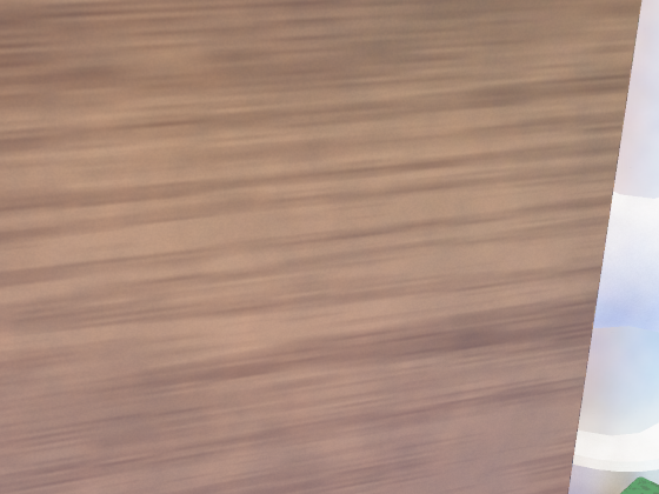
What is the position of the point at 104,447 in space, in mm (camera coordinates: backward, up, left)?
(-377, -77, 87)

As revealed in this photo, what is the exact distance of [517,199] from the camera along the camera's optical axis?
15.31 inches

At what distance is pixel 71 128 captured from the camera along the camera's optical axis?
0.323m

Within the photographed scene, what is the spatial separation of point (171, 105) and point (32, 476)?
0.504ft

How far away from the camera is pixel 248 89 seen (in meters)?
0.336

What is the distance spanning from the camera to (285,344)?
38.3cm

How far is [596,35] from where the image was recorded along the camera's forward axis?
370 mm

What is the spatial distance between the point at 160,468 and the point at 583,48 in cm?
23.0

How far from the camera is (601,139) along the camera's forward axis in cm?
39.0

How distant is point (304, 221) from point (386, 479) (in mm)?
132

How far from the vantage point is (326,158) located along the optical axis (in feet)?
1.167

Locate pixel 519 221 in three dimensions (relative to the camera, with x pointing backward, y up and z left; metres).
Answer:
(-0.394, 0.010, -0.076)

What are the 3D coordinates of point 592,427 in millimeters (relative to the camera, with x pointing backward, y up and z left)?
(-581, -106, -154)

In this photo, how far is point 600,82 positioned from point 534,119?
0.097 ft

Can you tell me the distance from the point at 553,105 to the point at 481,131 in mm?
30

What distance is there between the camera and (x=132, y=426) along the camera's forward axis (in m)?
0.377

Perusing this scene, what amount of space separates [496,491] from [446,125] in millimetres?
181

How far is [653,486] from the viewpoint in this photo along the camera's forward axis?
54.4cm
